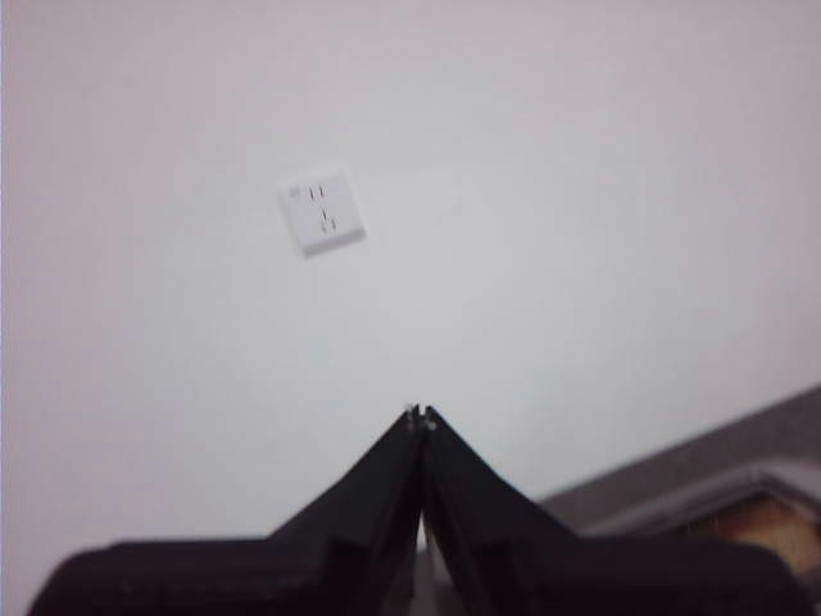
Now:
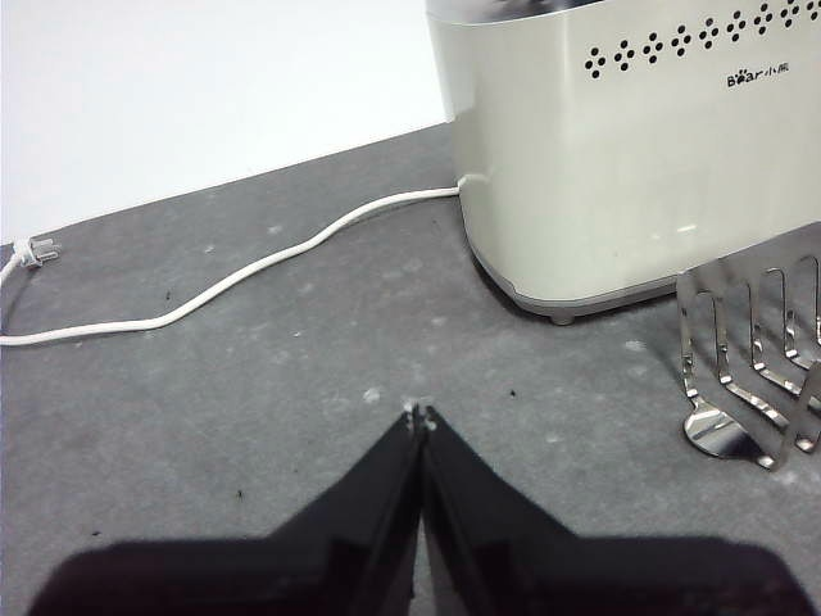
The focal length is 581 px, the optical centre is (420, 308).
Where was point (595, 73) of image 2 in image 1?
out of view
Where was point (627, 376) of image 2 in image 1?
out of view
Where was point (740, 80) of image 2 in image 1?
out of view
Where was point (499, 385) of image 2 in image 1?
out of view
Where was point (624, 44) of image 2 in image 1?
out of view
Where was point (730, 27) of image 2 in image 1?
out of view
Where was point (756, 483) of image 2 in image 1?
out of view
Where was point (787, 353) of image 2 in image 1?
out of view
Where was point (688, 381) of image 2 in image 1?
out of view
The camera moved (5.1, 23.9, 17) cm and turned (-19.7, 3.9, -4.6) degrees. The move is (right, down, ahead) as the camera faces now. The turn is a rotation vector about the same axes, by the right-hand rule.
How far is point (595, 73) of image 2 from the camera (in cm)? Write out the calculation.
In image 1: out of view, so can't triangulate
Estimated depth ≈ 25.7 cm
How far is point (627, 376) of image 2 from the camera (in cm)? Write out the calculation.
In image 1: out of view, so can't triangulate
Estimated depth ≈ 29.8 cm
